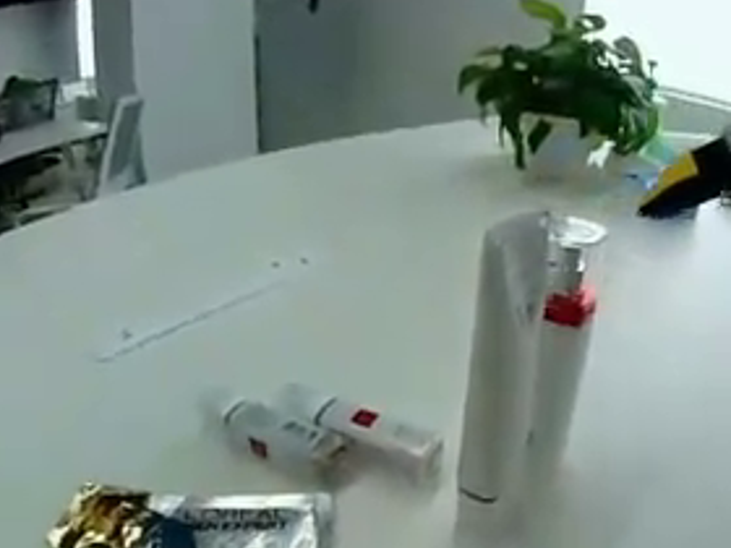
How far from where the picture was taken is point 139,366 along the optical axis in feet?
1.528

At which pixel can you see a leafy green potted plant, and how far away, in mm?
(565,76), 904 mm

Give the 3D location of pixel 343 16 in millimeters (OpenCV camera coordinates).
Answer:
(-173, -1688, 3343)

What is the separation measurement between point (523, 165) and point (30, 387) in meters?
0.899

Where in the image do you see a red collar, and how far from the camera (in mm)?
(570,304), 277 mm

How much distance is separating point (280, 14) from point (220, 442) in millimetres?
3957

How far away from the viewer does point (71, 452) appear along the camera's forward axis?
36.3cm

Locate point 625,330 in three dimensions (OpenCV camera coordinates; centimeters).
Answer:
(25.7, 5.0, 50.3)

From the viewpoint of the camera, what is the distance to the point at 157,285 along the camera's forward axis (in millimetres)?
621

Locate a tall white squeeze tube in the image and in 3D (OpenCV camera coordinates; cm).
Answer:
[497,358], at (6.0, 3.8, 24.6)

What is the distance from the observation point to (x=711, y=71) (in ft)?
6.467

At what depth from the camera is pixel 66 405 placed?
0.414m

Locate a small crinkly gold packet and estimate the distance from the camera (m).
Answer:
[103,517], 0.303 m

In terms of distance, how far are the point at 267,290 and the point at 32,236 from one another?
543mm

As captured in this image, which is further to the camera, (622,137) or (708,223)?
(622,137)

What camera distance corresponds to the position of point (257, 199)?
0.905m

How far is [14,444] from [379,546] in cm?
30.9

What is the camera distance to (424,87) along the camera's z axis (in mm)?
3093

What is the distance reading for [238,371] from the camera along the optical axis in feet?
1.491

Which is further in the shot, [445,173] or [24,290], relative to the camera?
[445,173]

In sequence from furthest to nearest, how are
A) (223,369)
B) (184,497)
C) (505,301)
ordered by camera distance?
(223,369)
(184,497)
(505,301)
